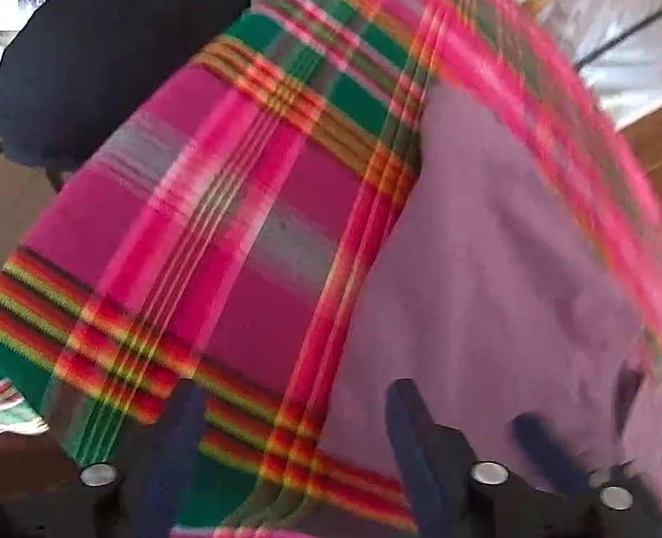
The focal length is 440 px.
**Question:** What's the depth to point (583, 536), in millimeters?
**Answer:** 67 millimeters

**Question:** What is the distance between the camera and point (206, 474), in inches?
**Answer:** 5.3 inches

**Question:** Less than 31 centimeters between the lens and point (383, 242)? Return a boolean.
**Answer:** true

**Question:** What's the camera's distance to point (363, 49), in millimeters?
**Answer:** 259 millimeters

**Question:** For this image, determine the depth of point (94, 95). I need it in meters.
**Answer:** 0.258 meters

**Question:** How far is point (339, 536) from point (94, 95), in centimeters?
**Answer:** 30.1 centimeters

